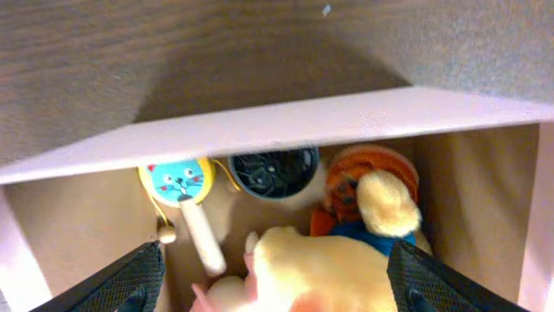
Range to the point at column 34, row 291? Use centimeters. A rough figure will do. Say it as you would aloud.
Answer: Eleven centimetres
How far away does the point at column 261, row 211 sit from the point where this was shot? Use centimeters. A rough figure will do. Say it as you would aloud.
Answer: Twenty centimetres
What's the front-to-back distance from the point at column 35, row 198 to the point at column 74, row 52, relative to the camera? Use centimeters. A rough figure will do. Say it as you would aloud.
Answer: Seven centimetres
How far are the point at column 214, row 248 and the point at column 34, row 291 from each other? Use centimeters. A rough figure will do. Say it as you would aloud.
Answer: Eleven centimetres
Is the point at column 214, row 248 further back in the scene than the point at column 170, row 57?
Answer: Yes
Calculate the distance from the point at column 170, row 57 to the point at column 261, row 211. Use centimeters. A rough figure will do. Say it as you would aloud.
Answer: Twelve centimetres
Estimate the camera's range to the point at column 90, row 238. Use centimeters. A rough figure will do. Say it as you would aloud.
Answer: Fourteen centimetres
